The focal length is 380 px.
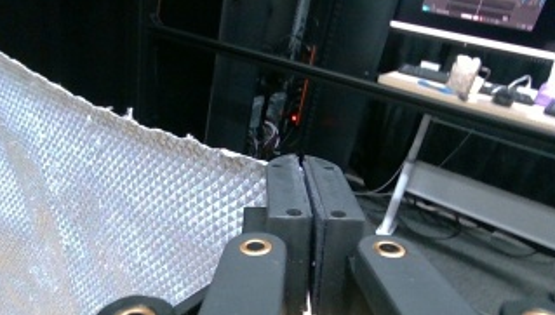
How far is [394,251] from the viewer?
0.233 feet

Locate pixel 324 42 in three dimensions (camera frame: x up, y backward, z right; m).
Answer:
(0.586, -1.968, 0.240)

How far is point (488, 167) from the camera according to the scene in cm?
177.2

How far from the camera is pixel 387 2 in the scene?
1438mm

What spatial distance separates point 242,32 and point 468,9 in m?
0.82

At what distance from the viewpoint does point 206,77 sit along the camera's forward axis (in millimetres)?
1445

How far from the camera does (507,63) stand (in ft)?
4.93

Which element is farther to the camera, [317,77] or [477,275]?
[477,275]

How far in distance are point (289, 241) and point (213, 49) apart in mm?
1268

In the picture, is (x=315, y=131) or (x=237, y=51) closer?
(x=237, y=51)

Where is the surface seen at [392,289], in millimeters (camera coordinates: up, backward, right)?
(-21, -60, 18)

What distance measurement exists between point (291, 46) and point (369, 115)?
559mm

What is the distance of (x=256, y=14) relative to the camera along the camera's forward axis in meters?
1.52

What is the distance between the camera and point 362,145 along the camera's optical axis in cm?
207.0

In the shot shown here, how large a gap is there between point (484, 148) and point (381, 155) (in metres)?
0.48

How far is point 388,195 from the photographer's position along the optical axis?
2.05 metres

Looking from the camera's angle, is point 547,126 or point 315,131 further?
point 315,131
